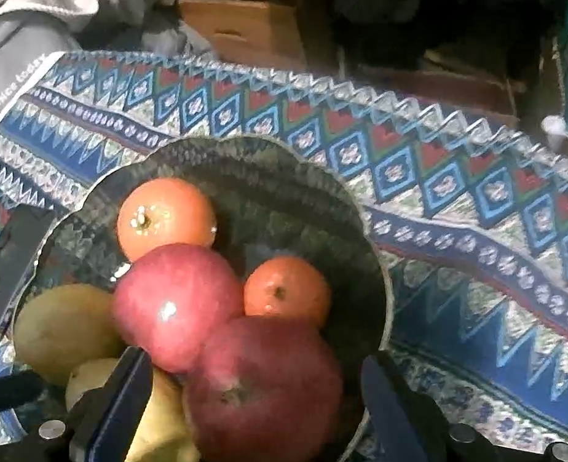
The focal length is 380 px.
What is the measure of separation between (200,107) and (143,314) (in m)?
0.201

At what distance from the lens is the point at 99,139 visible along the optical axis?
1.068 feet

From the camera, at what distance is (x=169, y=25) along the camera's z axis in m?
0.746

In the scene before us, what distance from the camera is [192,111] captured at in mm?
309

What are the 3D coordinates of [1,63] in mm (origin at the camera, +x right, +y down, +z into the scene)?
(-380, -243, 378)

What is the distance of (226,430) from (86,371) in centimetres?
8.9

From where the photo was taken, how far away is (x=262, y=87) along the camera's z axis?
295 mm

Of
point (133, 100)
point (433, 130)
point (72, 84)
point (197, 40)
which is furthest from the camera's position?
point (197, 40)

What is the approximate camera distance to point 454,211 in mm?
208

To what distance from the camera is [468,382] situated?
162 mm

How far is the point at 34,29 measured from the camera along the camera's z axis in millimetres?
394

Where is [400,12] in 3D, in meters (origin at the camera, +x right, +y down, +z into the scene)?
(0.143, -0.262, 0.386)

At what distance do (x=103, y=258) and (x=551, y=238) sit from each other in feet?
1.043

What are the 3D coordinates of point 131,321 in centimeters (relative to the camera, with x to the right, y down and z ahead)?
(-7.3, 4.3, 16.9)

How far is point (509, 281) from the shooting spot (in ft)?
0.587

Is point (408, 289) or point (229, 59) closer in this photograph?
point (408, 289)

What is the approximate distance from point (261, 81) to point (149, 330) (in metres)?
0.220

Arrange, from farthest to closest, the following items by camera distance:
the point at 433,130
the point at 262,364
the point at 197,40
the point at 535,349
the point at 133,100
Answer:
the point at 197,40 → the point at 133,100 → the point at 433,130 → the point at 535,349 → the point at 262,364

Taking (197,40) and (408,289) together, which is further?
(197,40)

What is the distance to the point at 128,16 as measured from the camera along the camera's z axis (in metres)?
0.623

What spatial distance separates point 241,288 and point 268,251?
0.050 meters

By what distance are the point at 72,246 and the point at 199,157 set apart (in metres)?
0.124

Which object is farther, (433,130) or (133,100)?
(133,100)
